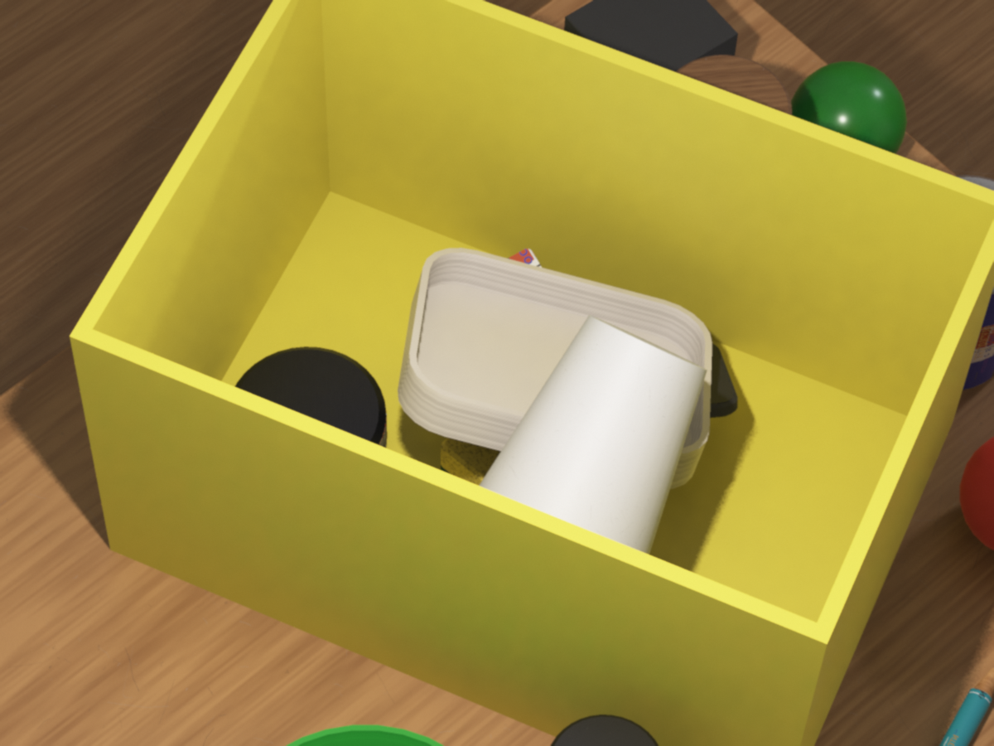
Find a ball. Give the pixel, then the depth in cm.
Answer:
(853, 104), 171.5 cm

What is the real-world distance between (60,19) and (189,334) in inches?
45.81

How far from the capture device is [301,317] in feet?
5.612

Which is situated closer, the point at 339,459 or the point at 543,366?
the point at 339,459

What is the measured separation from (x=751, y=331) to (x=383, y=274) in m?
0.209

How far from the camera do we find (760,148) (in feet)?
5.057

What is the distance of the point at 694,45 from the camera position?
169.9 cm

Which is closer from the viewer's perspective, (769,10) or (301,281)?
(301,281)

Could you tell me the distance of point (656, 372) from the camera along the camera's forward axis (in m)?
1.475

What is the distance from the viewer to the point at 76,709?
1.593 metres

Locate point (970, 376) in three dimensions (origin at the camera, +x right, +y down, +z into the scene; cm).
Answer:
(25.7, 0.2, 168.3)

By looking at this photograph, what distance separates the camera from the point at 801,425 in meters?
1.683

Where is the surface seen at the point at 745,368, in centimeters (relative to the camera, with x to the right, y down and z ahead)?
(13.6, -0.2, 170.0)

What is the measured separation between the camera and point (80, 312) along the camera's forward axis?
255.6 centimetres

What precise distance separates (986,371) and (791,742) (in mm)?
302

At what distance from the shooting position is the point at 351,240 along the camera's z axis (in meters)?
1.737

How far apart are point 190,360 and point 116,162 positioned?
40.89 inches

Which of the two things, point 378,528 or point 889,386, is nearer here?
point 378,528
